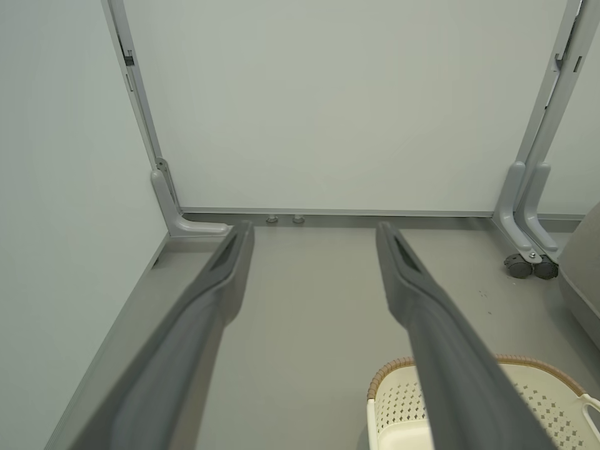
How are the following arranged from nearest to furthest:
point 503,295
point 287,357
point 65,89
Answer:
point 65,89
point 287,357
point 503,295

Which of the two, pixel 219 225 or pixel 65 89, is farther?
pixel 219 225

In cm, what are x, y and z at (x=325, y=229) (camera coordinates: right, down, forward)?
(8.1, 1.3, 94.6)

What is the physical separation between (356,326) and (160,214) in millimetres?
542

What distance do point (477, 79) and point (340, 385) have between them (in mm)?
722

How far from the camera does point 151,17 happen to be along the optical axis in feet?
2.103

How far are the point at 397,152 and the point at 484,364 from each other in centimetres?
78.8

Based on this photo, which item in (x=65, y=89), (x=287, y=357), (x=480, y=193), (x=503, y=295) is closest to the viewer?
(x=65, y=89)

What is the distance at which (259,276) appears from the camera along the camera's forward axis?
2.604 feet

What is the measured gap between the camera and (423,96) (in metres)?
0.705

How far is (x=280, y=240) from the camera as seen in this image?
2.992 ft

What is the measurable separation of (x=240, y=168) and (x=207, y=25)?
0.339 meters

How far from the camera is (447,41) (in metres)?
0.638

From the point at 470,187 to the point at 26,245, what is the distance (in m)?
0.948

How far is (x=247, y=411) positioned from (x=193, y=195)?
1.924 feet

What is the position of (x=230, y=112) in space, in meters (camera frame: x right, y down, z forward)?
(-0.171, -0.280, 0.750)

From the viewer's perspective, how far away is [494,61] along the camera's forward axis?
0.653 metres

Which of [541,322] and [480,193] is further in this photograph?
[480,193]

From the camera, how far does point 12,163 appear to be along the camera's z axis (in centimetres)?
37.4

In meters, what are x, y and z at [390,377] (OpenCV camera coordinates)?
(0.128, 0.213, 0.429)

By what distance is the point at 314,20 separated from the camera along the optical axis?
2.070 feet

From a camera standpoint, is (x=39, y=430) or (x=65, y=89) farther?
(x=65, y=89)

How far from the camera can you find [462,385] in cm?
6.1
